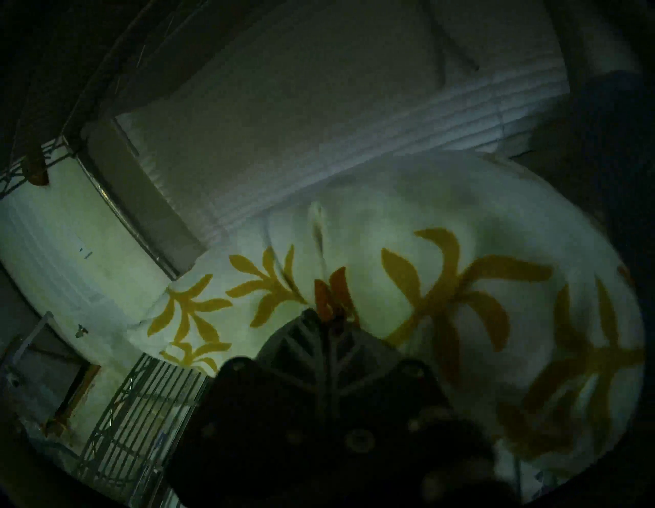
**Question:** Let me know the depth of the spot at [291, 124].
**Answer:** about 0.408 m

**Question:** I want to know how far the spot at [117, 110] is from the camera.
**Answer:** about 0.341 m

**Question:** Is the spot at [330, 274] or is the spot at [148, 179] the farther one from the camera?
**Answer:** the spot at [148, 179]

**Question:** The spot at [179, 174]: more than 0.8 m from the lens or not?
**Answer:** no

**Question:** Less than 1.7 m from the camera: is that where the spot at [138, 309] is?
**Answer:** yes

